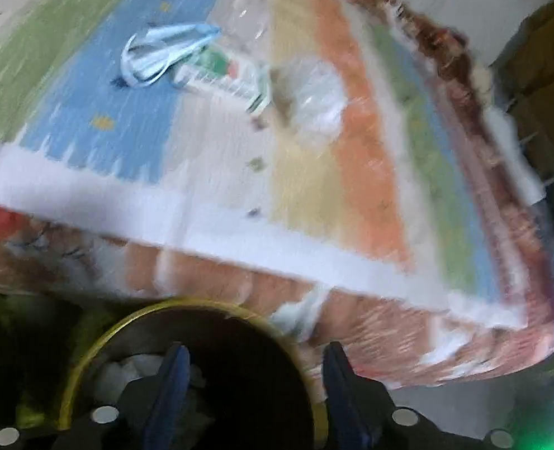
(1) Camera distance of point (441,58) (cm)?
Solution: About 101 centimetres
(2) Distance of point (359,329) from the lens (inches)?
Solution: About 14 inches
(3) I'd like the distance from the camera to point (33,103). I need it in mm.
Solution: About 222 millimetres
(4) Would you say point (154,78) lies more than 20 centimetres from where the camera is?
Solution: Yes
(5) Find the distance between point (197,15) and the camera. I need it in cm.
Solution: About 40 centimetres
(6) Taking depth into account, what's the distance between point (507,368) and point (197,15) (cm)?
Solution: About 89 centimetres
